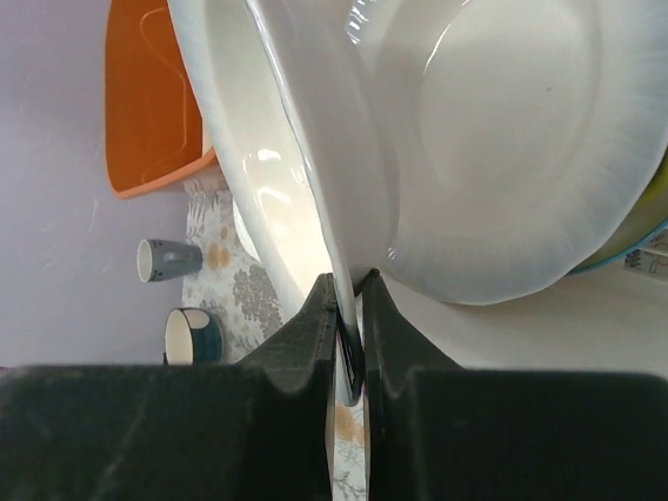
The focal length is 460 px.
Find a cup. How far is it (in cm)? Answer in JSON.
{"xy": [164, 260], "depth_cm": 72.2}
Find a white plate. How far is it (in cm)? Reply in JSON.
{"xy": [227, 6], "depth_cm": 17.6}
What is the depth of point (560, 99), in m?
0.199
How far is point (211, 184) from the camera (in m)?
0.515
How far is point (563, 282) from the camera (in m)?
0.324
